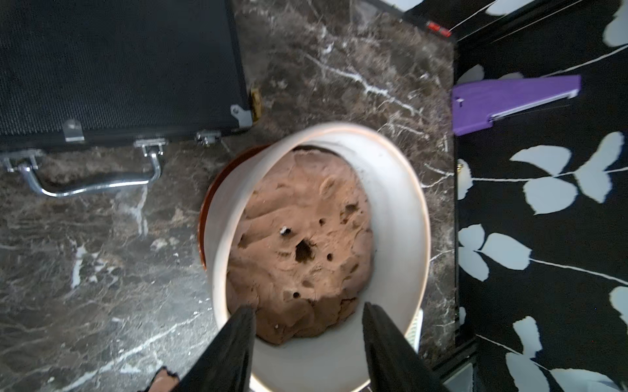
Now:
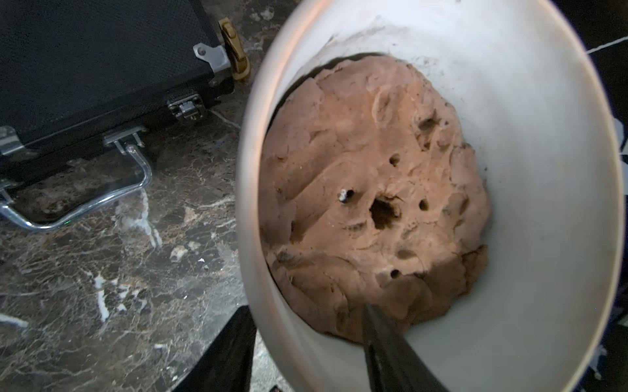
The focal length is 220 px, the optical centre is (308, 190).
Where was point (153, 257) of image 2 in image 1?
[136, 242]
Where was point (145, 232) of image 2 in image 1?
[135, 219]
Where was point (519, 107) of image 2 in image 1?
[409, 221]
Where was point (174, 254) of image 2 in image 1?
[154, 244]
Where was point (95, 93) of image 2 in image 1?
[149, 115]
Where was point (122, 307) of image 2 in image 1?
[94, 278]
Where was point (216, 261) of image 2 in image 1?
[188, 258]
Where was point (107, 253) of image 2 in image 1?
[96, 229]
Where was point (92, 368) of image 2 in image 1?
[47, 328]
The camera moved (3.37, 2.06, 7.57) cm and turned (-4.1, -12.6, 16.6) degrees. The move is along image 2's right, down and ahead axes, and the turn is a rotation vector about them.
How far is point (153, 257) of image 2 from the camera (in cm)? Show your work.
Same point in image 1: (136, 242)
Lens distortion: small
Corrected for the turn = (136, 242) rotated by (4.1, 12.6, -16.6) degrees = (221, 255)
Shift in x = 221 − 153 = 68 px
Pixels from centre = 221 − 308 = -87 px
Depth = (focal length × move right − pixels from centre × move ahead) / shift = (220 × 3.37 − (-87) × 7.57) / 68 = (741.4 − (-658.59)) / 68 = 1399.99 / 68 = 20.6 cm
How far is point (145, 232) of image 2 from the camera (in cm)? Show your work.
Same point in image 1: (135, 219)
Lens distortion: small
Corrected for the turn = (135, 219) rotated by (4.1, 12.6, -16.6) degrees = (214, 236)
Shift in x = 214 − 145 = 69 px
Pixels from centre = 214 − 308 = -94 px
Depth = (focal length × move right − pixels from centre × move ahead) / shift = (220 × 3.37 − (-94) × 7.57) / 69 = (741.4 − (-711.58)) / 69 = 1452.98 / 69 = 21.1 cm
